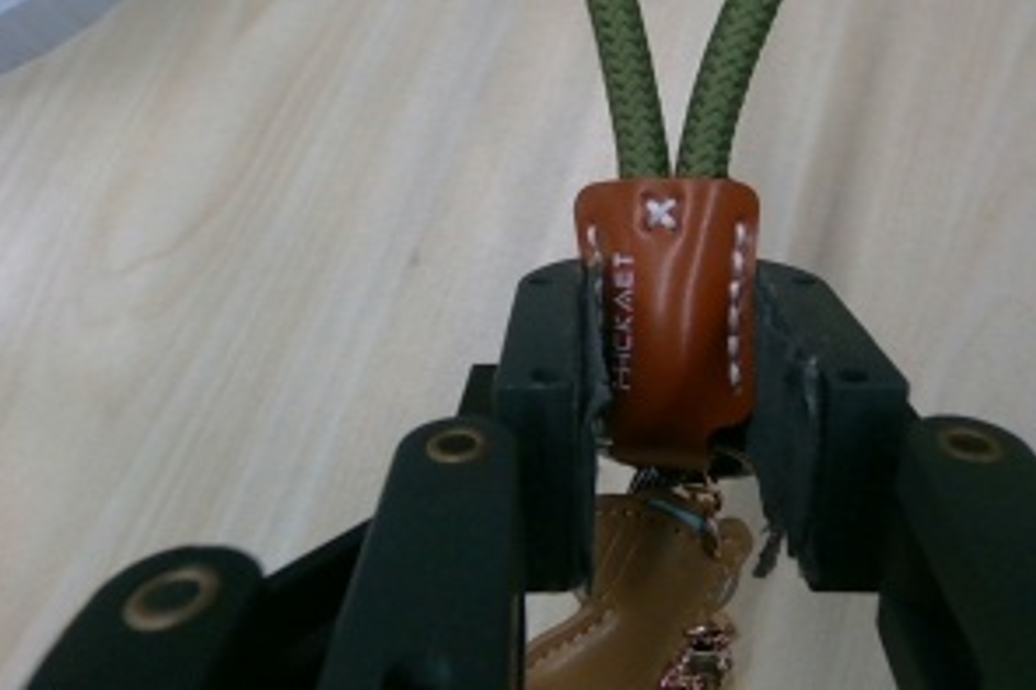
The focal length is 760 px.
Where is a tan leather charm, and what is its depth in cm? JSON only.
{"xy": [663, 229], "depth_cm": 9.4}
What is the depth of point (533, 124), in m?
0.180
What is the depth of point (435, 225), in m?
0.174
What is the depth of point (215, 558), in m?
0.061
